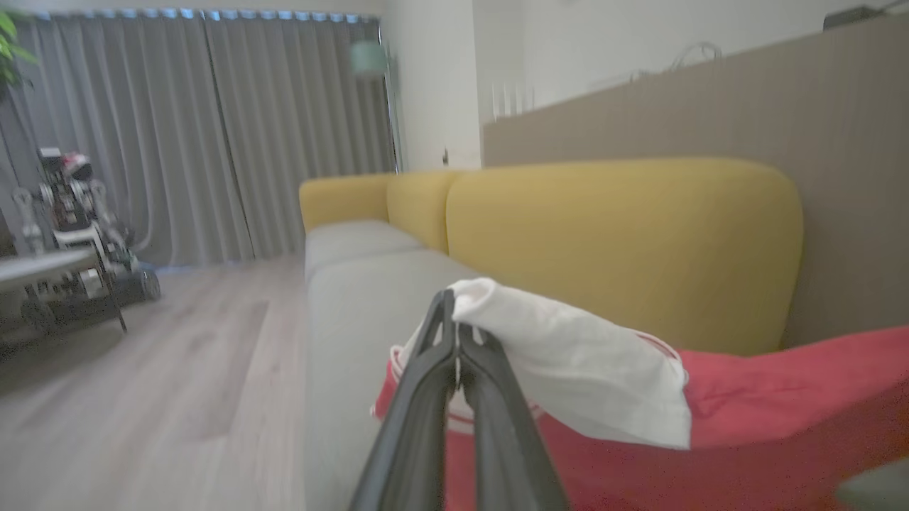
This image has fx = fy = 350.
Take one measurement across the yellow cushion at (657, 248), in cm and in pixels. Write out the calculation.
Real size ≈ 106.4 cm
Edge pixels: (448, 227), (799, 263)
Size in pixels = √((799 - 448)² + (263 - 227)²) = 353 px
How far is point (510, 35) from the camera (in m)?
1.694
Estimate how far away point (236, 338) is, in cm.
159.0
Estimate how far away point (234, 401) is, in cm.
112.7
